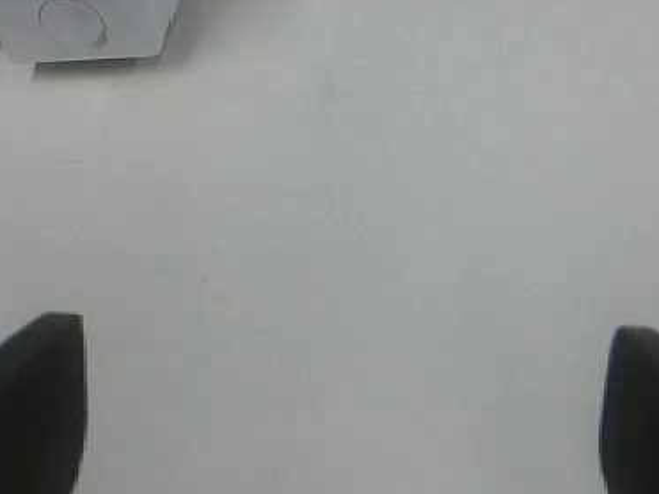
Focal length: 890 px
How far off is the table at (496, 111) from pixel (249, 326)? Around 18.2 cm.
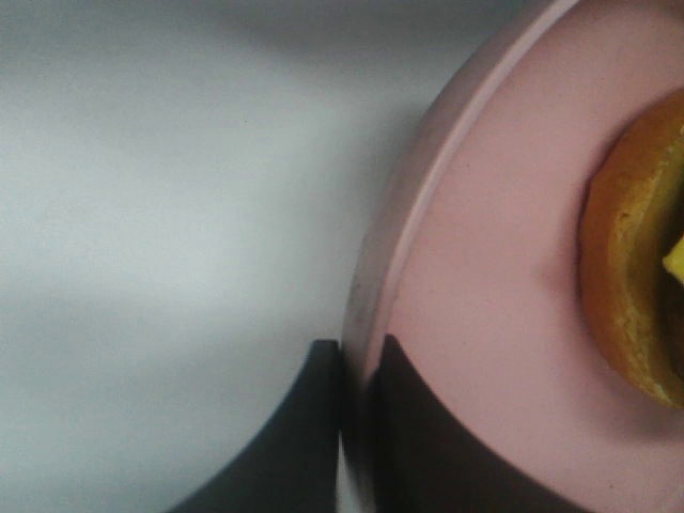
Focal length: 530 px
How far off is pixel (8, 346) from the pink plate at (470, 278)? Around 13.6 cm.
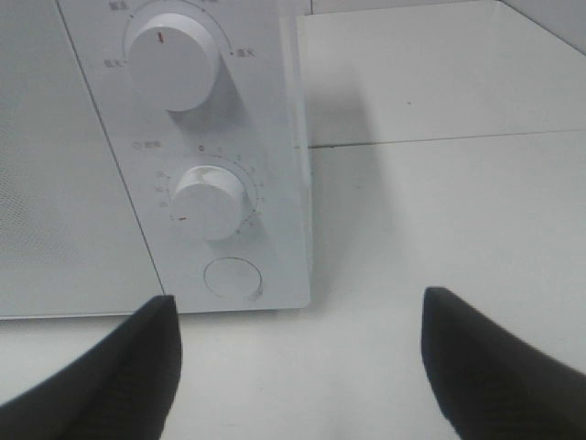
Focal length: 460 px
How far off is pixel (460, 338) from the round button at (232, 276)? Around 19.7 cm.
